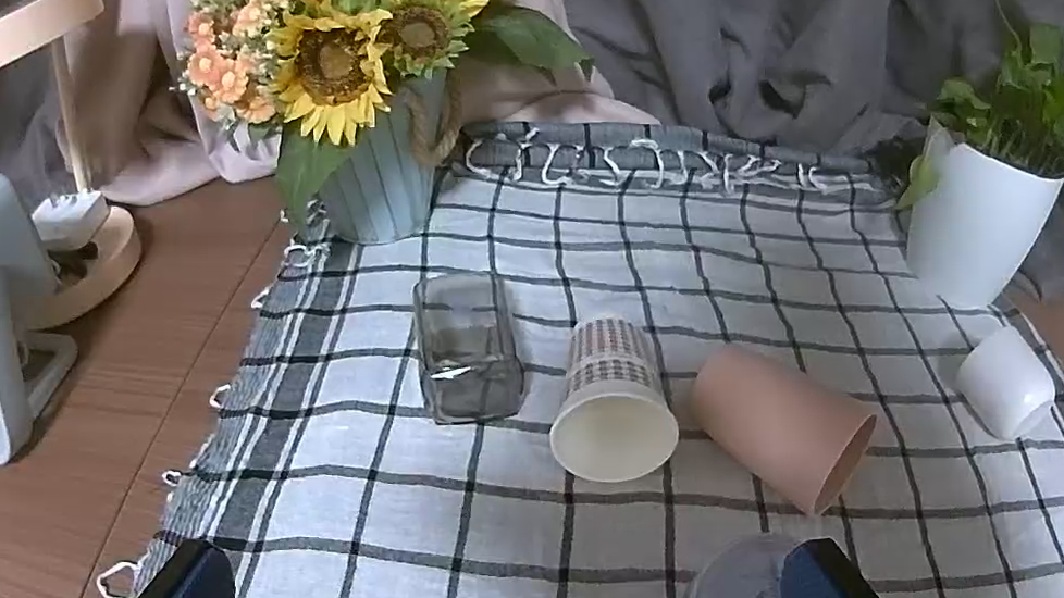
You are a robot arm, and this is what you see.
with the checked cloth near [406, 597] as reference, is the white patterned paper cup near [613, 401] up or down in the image up
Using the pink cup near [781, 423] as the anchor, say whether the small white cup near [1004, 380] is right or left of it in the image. right
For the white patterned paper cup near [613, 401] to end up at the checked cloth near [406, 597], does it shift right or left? left
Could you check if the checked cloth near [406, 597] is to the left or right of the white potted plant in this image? left
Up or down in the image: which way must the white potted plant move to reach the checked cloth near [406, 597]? down
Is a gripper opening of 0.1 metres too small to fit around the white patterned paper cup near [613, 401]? no
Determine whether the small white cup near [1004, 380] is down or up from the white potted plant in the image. down
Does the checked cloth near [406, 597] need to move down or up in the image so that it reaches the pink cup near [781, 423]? up
